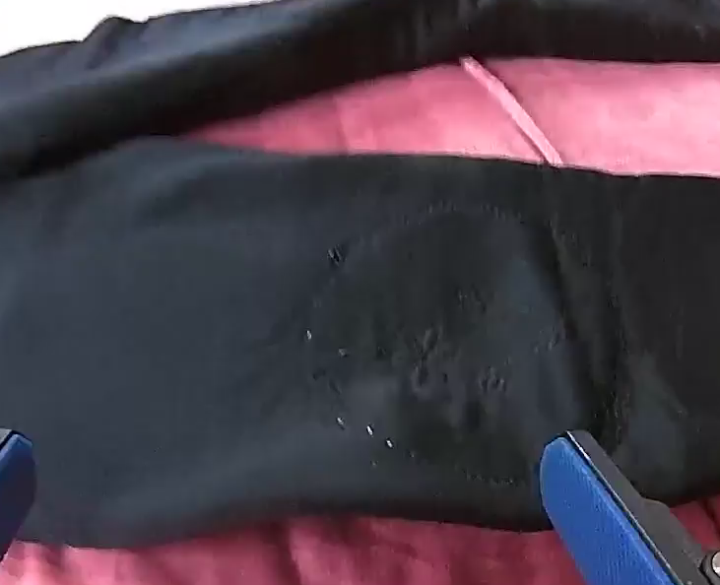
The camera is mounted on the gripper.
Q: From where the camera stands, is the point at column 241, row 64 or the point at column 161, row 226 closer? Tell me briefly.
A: Going with the point at column 161, row 226.
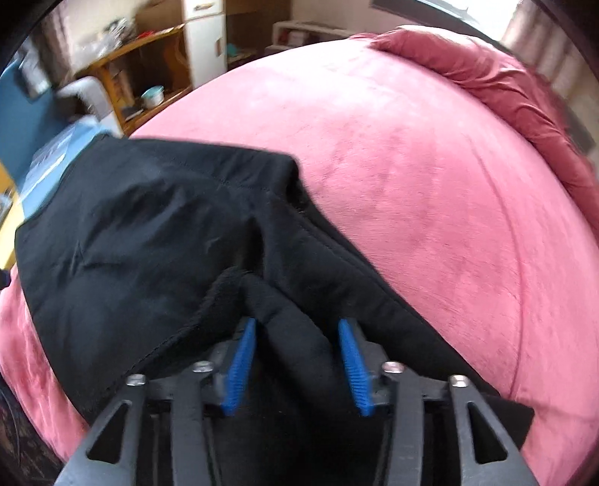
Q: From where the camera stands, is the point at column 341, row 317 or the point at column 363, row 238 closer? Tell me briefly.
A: Going with the point at column 341, row 317.
